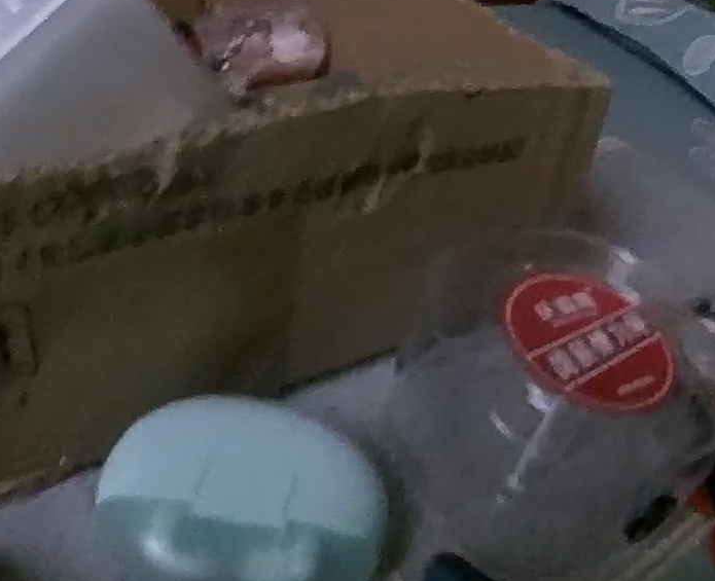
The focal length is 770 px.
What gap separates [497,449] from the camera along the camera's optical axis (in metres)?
0.151

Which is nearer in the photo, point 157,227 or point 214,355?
point 157,227

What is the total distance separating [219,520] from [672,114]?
2.130ft

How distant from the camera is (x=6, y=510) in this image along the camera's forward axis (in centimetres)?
14.9

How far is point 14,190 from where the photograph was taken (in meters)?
0.113

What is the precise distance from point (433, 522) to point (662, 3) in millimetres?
724

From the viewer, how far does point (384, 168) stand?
0.158 metres

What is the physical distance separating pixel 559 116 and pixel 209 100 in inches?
3.53

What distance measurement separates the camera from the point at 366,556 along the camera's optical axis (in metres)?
0.142

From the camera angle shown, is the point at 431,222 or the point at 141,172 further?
the point at 431,222

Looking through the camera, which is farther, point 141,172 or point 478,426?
point 478,426

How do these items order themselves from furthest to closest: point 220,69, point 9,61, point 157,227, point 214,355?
point 220,69 → point 214,355 → point 157,227 → point 9,61

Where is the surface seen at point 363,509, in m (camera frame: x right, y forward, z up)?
(0.002, 0.144, -0.042)

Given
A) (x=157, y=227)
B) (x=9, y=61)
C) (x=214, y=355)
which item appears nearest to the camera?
(x=9, y=61)

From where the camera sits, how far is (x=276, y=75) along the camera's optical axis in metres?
0.286

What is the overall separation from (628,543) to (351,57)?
7.95 inches

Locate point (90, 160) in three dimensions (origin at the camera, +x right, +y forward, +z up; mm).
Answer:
(-44, 122, 23)

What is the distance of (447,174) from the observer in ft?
0.560

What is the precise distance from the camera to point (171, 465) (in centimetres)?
14.1

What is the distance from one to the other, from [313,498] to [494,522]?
0.132 feet

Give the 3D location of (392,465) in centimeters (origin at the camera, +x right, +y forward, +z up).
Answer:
(0.9, 17.8, -4.1)

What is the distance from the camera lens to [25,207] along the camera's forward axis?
115 millimetres

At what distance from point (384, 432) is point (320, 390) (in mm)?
20
